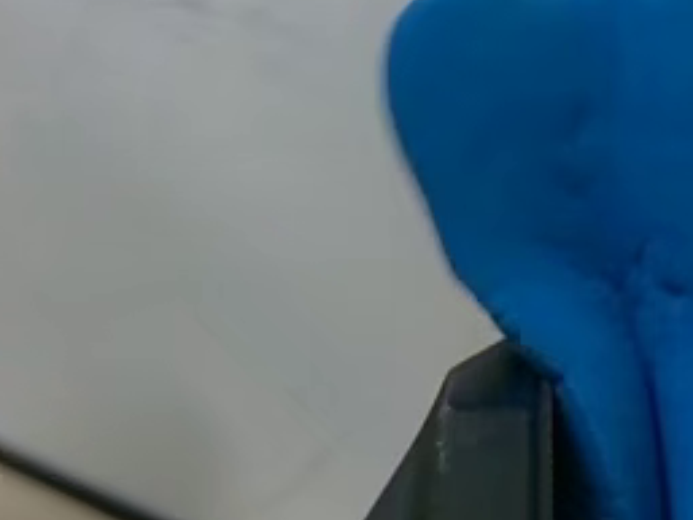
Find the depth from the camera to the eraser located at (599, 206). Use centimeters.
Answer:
The depth of the eraser located at (599, 206) is 8.6 centimeters.
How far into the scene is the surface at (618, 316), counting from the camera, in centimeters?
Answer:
The surface at (618, 316) lies at roughly 8.4 centimeters from the camera.
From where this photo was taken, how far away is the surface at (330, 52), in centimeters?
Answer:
The surface at (330, 52) is at a depth of 11.7 centimeters.
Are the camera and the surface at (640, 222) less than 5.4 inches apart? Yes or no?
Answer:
Yes.
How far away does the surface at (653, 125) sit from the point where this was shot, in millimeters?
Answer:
The camera sees the surface at (653, 125) at a depth of 85 millimeters.
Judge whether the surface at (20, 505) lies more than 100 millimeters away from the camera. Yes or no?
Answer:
Yes.
